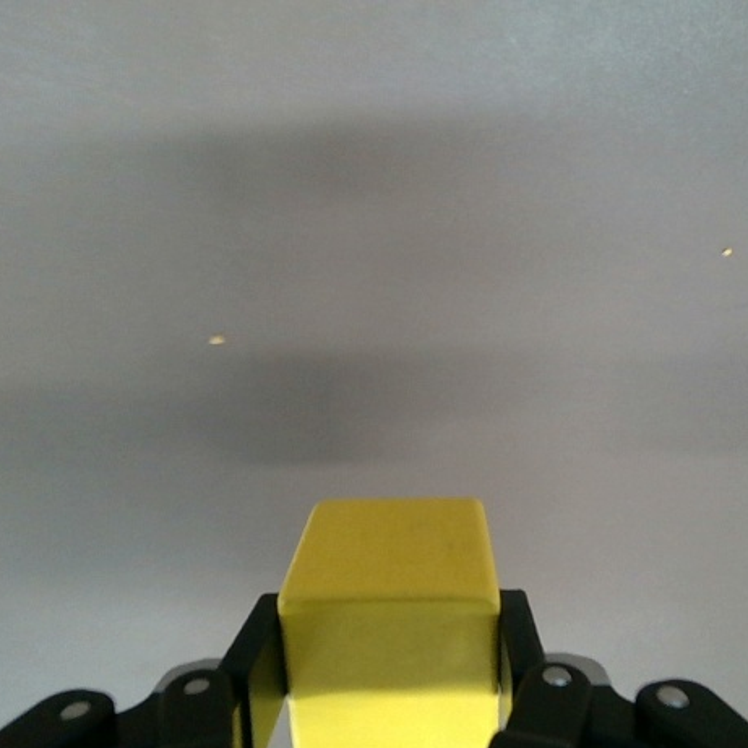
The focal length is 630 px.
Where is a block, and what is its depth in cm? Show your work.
Pixel: (388, 599)
Edge pixels: (284, 633), (497, 633)
Size in pixels = 497 − 284 = 213 px
True size ≈ 4.6 cm
Distance from the camera = focal length × true size ÷ size in pixels = 630 × 4.6 ÷ 213 = 13.6 cm
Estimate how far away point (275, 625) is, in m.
0.141
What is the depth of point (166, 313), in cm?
31.2
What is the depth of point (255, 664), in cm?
12.4
